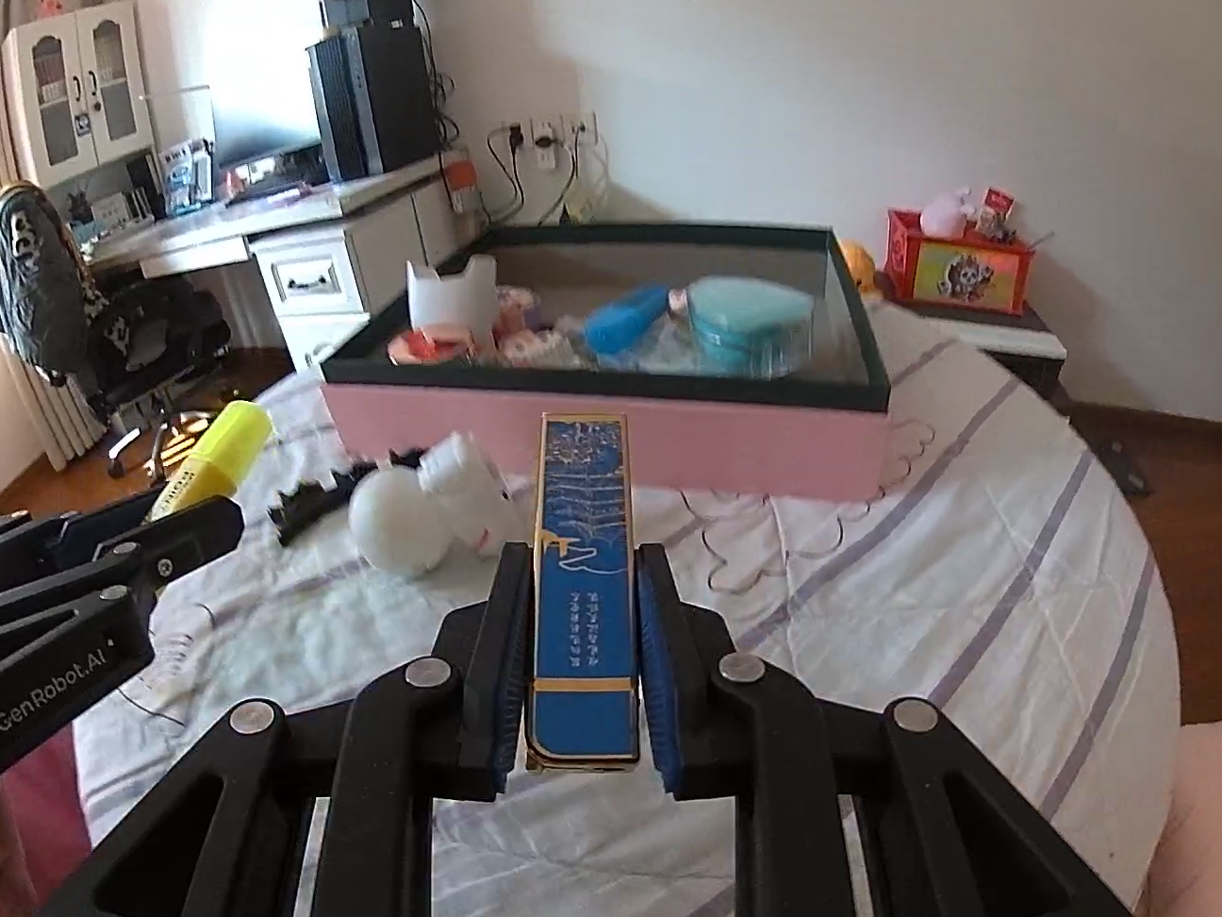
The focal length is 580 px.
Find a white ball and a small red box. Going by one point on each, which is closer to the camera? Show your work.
White ball: at (398, 526), depth ≈ 21.8 cm
Small red box: at (974, 271), depth ≈ 103.0 cm
Compare the depths: 21.8 < 103.0
Answer: white ball
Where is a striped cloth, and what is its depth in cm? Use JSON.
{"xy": [995, 586], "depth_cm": 18.1}
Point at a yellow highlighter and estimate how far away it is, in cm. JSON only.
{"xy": [220, 462], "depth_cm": 16.1}
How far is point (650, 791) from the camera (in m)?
0.146
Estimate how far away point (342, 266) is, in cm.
111.1
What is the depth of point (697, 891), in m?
0.116
